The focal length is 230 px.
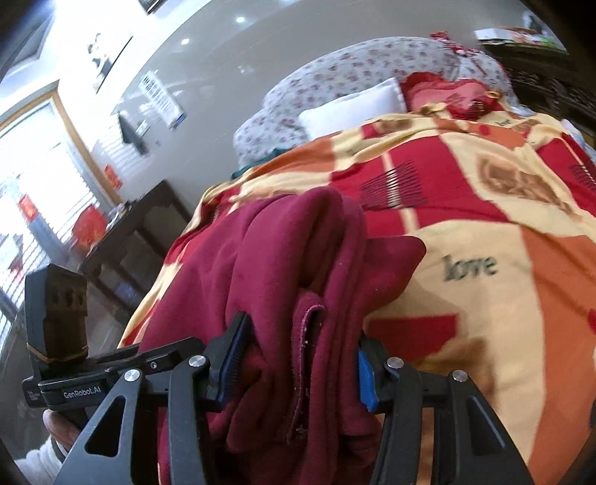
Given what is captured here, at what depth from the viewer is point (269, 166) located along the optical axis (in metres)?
0.577

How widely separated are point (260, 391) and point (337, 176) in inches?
17.52

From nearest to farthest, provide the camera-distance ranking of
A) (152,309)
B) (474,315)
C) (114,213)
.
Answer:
(474,315) → (152,309) → (114,213)

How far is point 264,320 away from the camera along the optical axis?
10.1cm

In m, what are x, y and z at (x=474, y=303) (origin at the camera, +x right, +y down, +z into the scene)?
(0.158, 0.040, 0.152)

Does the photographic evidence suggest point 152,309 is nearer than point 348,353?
No

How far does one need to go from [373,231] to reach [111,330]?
267.6 centimetres

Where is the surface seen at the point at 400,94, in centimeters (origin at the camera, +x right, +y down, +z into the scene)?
(37.4, -57.5, 59.1)

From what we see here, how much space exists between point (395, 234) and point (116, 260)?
1.654 metres

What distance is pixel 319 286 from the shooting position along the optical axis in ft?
0.364

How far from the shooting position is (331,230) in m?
0.123

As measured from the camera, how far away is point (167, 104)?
1152 mm

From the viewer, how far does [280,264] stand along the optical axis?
111 mm

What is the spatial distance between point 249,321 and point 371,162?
0.429m

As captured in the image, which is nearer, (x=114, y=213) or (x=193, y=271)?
(x=193, y=271)

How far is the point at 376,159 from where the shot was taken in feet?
1.377

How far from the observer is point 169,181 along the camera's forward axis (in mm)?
1639
